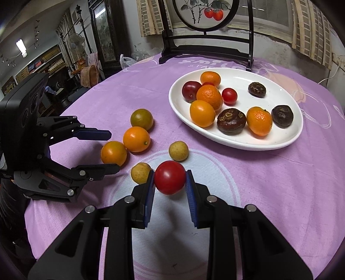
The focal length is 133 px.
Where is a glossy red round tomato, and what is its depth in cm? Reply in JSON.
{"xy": [170, 177], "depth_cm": 10.6}
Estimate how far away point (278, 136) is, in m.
0.153
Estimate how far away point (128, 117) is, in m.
0.248
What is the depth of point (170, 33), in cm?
42.7
